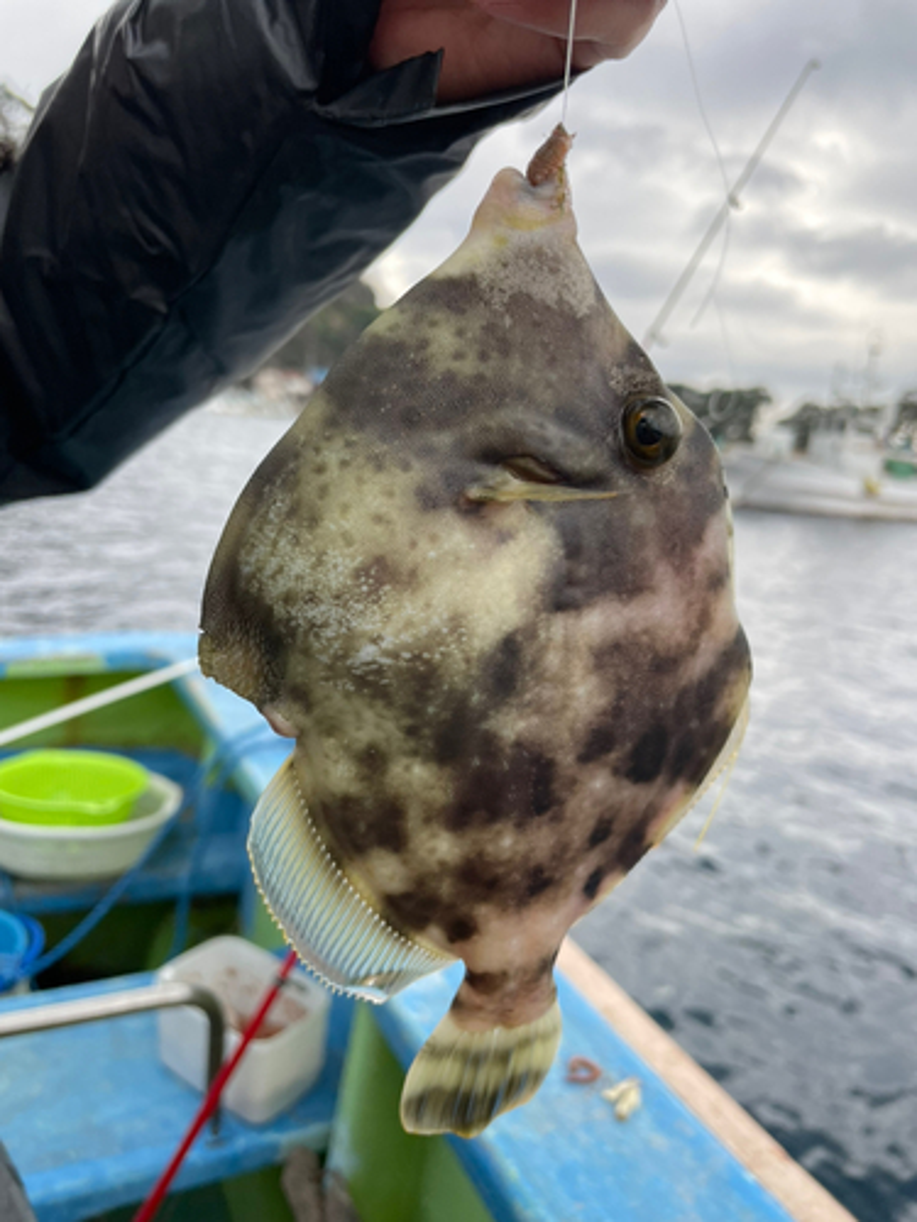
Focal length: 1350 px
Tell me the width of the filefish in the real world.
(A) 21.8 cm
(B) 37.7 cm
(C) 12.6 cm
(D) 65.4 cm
(C)
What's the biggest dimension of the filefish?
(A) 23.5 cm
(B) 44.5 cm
(A)
